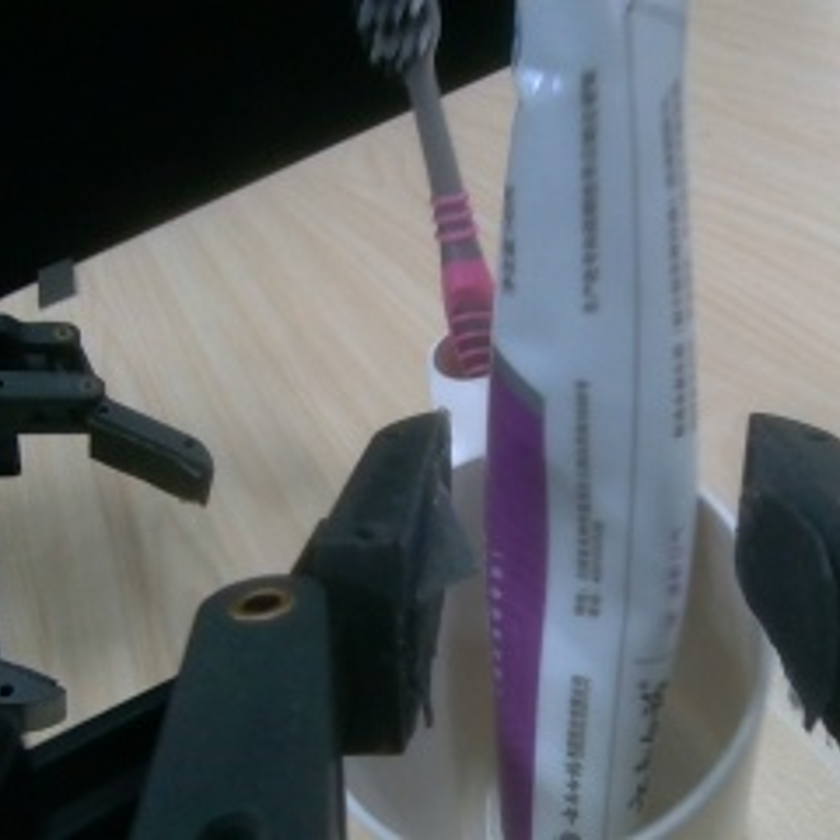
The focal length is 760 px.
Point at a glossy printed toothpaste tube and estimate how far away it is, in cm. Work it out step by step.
Position in the image: (593, 495)
Endpoints: (491, 420), (694, 420)
Size in pixels = 694 - 491 = 203 px
Real size: about 3.2 cm
Distance from the camera = focal length * real size / size in pixels = 760 * 3.2 / 203 = 12.0 cm
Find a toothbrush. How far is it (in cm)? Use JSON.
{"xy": [463, 264], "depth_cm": 15.3}
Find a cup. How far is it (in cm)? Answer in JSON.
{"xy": [421, 796], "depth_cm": 13.6}
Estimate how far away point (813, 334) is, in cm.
28.5
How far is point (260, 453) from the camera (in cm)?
30.1
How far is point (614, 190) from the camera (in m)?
0.105
